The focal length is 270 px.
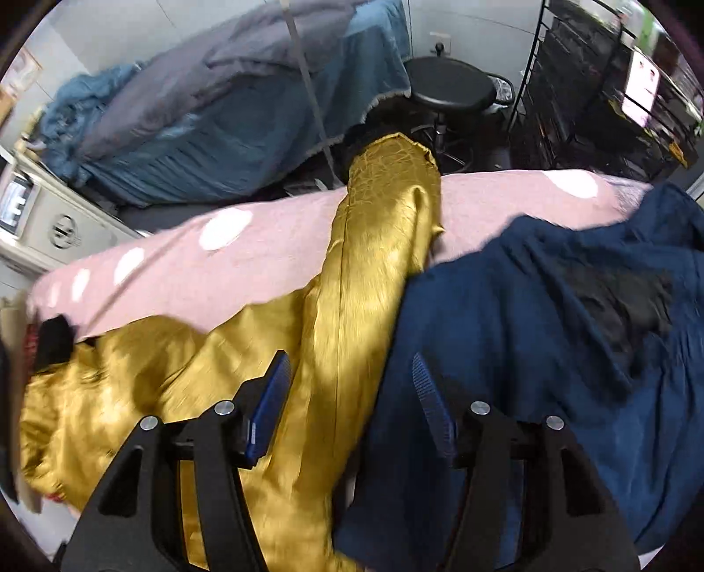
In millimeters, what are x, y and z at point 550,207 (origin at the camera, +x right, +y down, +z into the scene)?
(176, -70, 180)

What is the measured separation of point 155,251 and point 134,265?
5.7 centimetres

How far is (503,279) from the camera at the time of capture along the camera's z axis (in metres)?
0.151

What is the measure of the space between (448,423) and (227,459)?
0.061 metres

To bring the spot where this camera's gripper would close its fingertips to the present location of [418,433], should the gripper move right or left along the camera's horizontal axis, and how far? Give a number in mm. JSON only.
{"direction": "right", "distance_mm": 35}

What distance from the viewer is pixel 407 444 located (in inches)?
4.89

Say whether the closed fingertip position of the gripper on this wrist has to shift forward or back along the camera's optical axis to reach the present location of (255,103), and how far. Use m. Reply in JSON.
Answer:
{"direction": "forward", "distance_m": 0.439}

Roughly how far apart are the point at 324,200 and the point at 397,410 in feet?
0.755

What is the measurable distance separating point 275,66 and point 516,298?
2.121 ft

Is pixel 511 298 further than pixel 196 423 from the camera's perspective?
Yes

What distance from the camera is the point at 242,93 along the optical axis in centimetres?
52.7

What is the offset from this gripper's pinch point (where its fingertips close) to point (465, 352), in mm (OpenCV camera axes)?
(63, 0, 8)

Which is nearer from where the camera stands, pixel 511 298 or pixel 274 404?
pixel 274 404

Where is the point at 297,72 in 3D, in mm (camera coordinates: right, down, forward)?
(-121, -498, 472)

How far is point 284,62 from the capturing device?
43.3 centimetres

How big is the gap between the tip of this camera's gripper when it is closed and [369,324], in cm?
2.3

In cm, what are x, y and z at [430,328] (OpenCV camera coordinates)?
(4.7, 2.4, 14.9)

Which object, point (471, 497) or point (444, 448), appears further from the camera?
point (444, 448)

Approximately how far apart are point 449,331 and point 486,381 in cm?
3.7

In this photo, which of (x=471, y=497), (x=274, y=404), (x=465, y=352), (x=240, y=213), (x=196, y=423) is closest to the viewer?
(x=471, y=497)

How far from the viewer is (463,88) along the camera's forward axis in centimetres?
61.6

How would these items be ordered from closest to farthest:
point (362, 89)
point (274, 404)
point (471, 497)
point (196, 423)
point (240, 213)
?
point (471, 497) < point (196, 423) < point (274, 404) < point (240, 213) < point (362, 89)

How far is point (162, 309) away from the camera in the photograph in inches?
11.58

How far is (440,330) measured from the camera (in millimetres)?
147

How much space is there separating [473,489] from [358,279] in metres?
0.121

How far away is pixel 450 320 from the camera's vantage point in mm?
149

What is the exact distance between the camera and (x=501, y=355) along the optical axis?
12.9 centimetres
